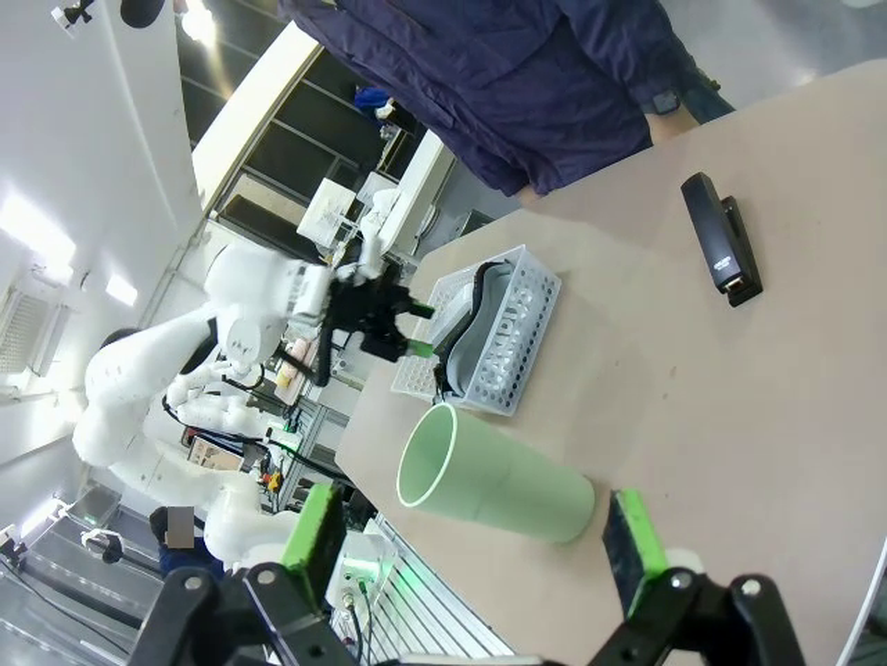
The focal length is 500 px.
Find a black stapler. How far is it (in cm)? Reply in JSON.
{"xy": [715, 215], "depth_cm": 36.5}
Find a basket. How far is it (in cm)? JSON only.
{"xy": [509, 353], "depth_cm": 60.4}
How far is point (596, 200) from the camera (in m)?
0.656
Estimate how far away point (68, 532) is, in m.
3.319
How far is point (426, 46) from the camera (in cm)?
60.4
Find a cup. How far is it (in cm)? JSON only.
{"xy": [463, 471], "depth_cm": 35.5}
